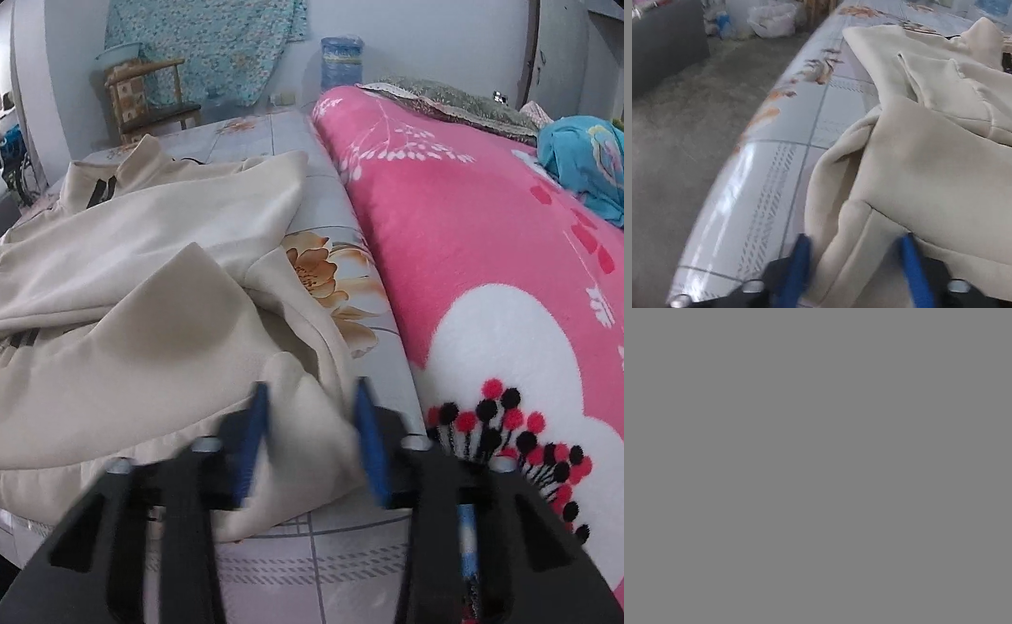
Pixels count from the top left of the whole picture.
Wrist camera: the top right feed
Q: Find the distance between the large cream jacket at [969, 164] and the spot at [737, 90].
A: 42.2 inches.
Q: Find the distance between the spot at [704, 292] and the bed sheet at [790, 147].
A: 4.2 inches.
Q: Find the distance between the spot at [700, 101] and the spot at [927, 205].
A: 43.0 inches.
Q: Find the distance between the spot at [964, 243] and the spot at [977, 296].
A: 2.4 inches.
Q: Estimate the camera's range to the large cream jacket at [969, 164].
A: 5.3 inches.
